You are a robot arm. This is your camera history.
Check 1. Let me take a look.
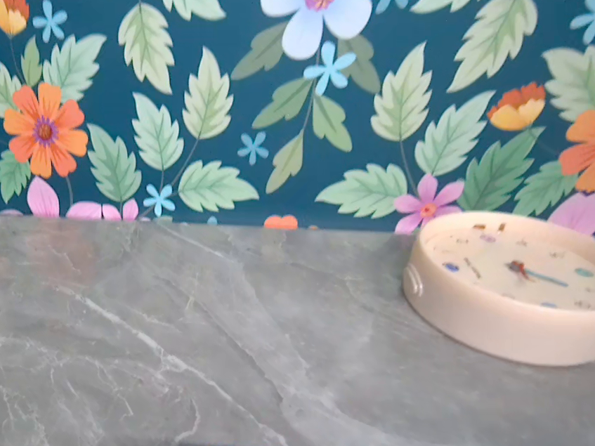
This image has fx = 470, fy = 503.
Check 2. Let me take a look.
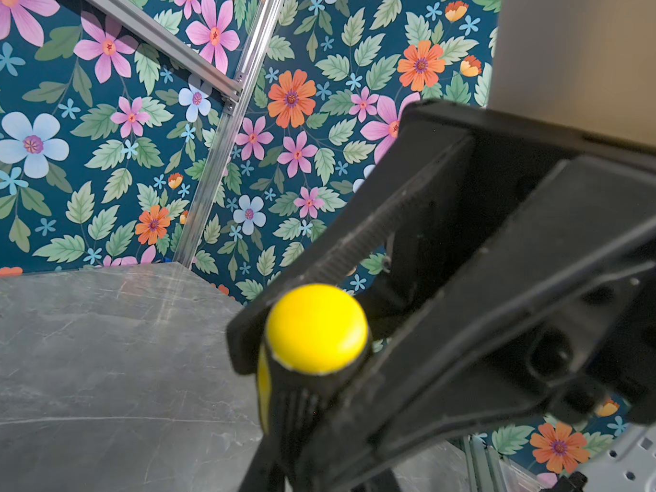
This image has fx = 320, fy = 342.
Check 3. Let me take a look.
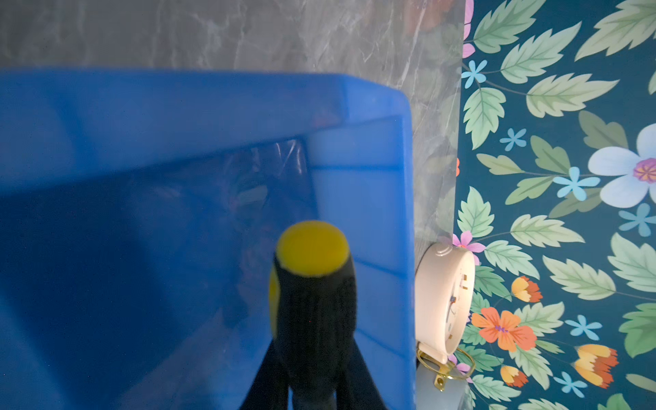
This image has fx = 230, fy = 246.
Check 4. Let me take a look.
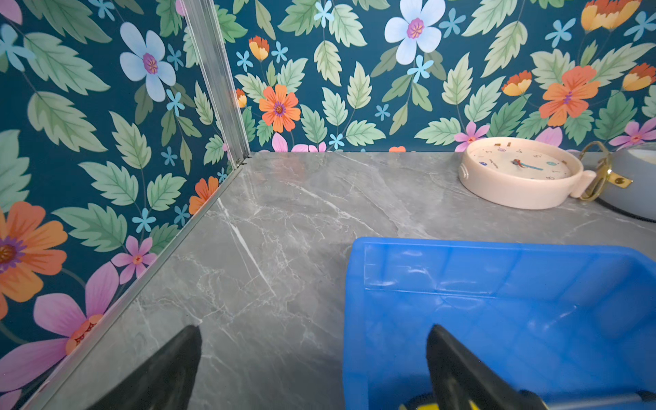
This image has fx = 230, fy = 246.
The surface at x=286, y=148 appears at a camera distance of 52.1 centimeters.
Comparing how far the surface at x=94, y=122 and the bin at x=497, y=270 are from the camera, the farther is the surface at x=94, y=122.
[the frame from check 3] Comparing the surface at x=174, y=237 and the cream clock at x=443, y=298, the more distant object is the cream clock at x=443, y=298.
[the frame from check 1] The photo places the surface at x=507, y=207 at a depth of 53.4 centimeters.
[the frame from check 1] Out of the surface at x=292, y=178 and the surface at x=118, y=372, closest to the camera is the surface at x=118, y=372.
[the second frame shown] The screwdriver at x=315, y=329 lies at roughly 6.3 centimeters from the camera.
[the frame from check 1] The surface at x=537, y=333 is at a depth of 34.6 centimeters.
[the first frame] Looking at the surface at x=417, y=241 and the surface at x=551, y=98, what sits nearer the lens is the surface at x=417, y=241.
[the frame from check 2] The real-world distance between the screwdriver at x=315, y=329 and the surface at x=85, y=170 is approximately 62.9 centimeters.
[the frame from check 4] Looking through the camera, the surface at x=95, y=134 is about 27.1 centimeters away.
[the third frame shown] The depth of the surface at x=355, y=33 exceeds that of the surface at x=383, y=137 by 5.7 centimeters.
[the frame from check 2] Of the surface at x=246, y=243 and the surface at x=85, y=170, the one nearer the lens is the surface at x=85, y=170.
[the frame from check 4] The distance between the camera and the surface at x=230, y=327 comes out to 20.2 centimeters.
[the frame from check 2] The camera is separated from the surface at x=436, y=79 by 59.8 centimeters.
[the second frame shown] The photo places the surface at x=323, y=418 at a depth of 6.3 centimeters.
